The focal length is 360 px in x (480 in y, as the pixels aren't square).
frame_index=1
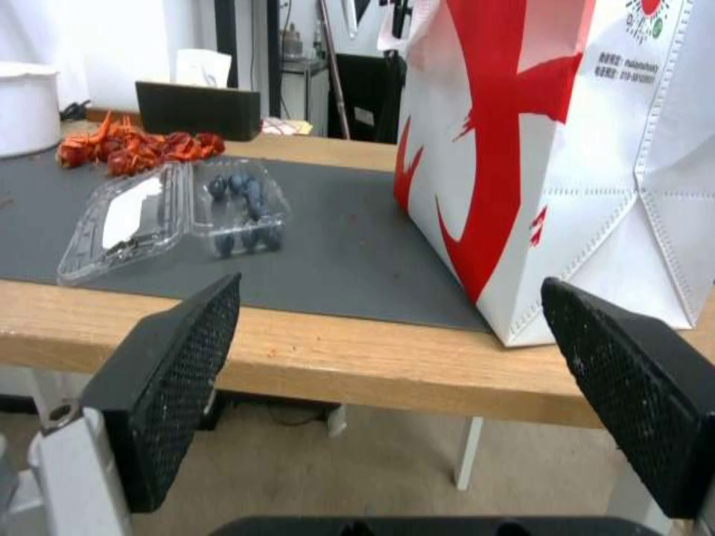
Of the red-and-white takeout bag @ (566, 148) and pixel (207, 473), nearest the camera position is the red-and-white takeout bag @ (566, 148).
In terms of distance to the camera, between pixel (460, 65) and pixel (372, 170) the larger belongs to pixel (372, 170).
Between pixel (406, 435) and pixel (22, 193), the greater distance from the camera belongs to pixel (406, 435).
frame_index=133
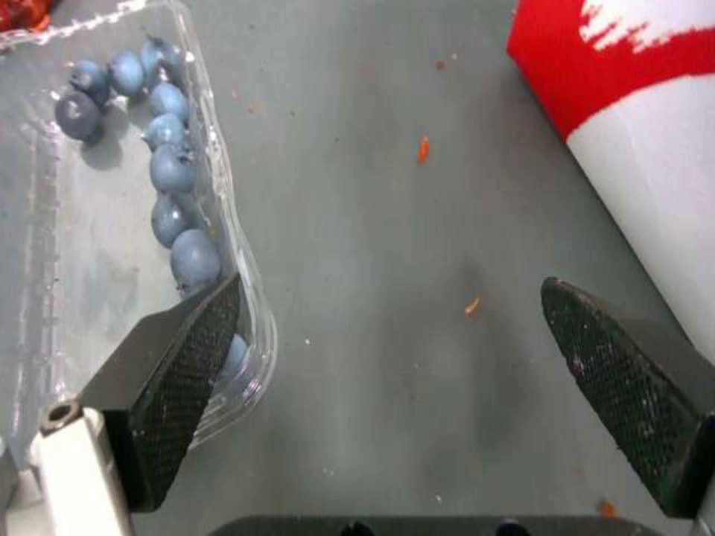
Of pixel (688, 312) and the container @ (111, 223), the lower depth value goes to pixel (688, 312).
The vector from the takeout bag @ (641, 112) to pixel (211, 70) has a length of 23 cm.
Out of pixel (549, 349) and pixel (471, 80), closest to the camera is pixel (549, 349).
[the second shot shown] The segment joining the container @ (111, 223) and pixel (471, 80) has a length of 21 cm.
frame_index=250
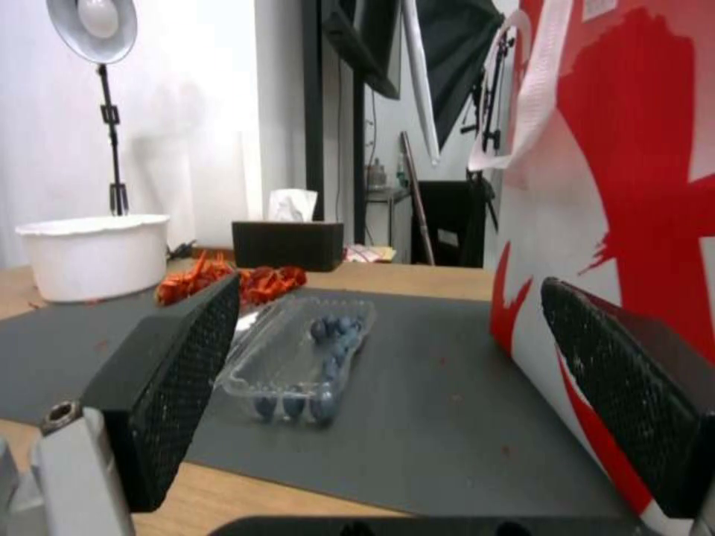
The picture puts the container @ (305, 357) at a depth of 41 cm.
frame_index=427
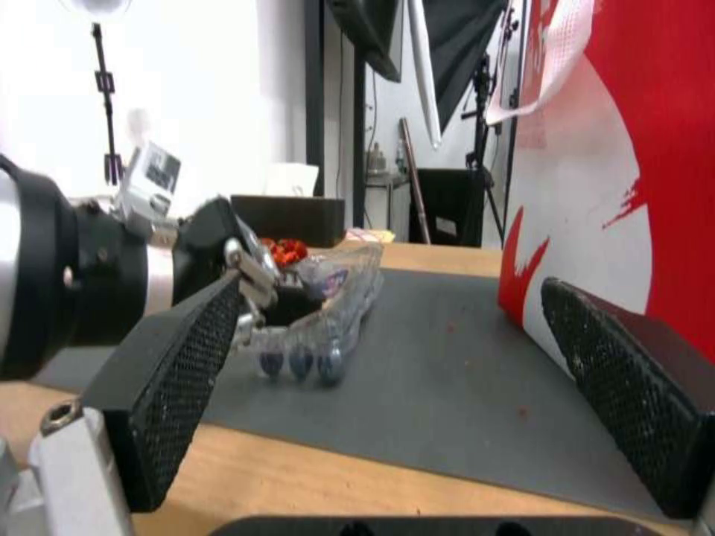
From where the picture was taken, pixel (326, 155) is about 118 cm away.
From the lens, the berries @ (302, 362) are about 28 cm away.
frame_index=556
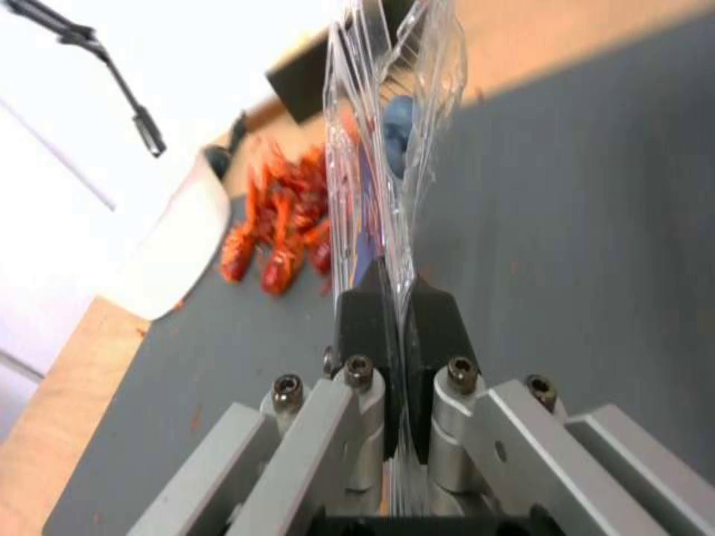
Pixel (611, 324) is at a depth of 19 cm.
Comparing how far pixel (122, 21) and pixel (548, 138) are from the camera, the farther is pixel (122, 21).
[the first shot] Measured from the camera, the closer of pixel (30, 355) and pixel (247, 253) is pixel (30, 355).
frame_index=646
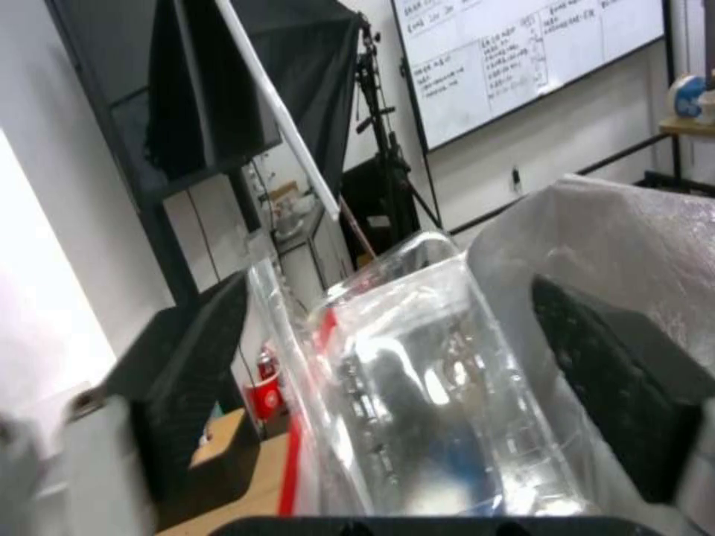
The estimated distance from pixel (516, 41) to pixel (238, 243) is 190 cm.
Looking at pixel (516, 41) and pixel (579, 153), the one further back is pixel (579, 153).
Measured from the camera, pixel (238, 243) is 121 cm away.
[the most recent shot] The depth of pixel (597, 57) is 219 cm.
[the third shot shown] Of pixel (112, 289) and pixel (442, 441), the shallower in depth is pixel (442, 441).
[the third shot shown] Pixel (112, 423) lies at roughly 7 cm from the camera.
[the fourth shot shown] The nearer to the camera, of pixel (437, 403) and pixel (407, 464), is pixel (407, 464).
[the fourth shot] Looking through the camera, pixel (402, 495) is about 19 cm away.
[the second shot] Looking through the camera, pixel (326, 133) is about 21 cm away.
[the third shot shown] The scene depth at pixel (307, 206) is 80 cm.
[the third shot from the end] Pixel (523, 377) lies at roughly 30 cm from the camera.
